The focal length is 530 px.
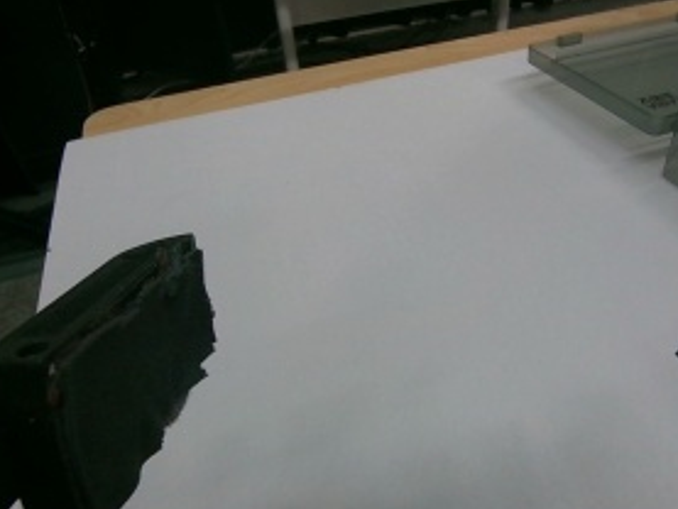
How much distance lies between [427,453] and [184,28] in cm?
166.5

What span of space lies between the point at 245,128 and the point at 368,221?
0.143 metres

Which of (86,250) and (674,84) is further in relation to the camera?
(674,84)

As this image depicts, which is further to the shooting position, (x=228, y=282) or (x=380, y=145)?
(x=380, y=145)

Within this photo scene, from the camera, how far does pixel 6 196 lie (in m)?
1.477

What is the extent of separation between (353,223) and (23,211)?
1392 millimetres

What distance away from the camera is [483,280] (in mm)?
247

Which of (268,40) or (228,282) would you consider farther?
(268,40)

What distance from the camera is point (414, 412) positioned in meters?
0.201

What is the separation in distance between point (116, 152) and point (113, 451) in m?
0.341

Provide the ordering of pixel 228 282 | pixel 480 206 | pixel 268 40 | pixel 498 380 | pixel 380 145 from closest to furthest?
pixel 498 380
pixel 228 282
pixel 480 206
pixel 380 145
pixel 268 40

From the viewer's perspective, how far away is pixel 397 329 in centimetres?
23.1

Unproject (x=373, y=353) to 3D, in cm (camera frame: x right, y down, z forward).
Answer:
(1.5, 4.1, 22.3)

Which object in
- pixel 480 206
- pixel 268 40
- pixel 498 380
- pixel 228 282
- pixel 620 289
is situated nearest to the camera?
pixel 498 380

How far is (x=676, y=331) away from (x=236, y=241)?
21.6 centimetres

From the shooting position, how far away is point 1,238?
1.418 meters

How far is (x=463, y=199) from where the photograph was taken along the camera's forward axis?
0.965 feet

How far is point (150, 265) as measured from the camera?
3.24 inches

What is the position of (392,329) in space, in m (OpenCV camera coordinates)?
(0.024, 0.032, 0.231)

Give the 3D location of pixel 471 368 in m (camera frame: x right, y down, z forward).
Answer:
(0.054, 0.046, 0.211)

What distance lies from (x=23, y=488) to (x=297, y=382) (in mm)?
155

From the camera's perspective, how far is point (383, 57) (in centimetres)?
50.5

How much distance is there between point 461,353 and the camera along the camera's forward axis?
217 mm
